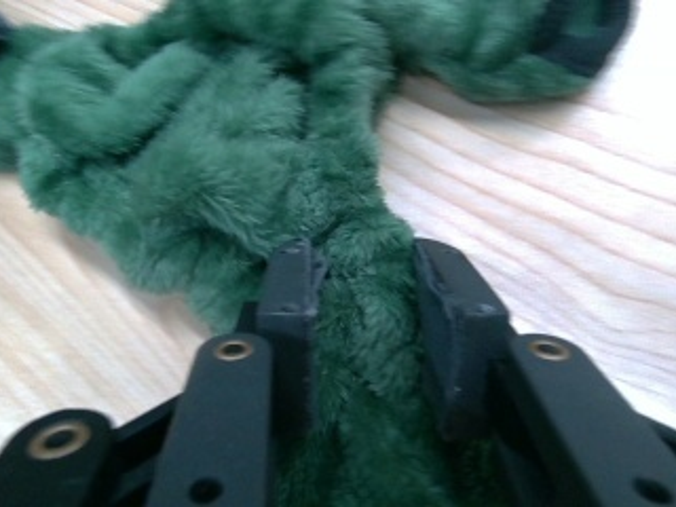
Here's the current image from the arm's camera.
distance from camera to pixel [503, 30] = 12cm
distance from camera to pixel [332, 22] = 10cm
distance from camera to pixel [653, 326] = 10cm
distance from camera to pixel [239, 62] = 11cm
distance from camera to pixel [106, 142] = 10cm
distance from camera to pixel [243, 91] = 10cm
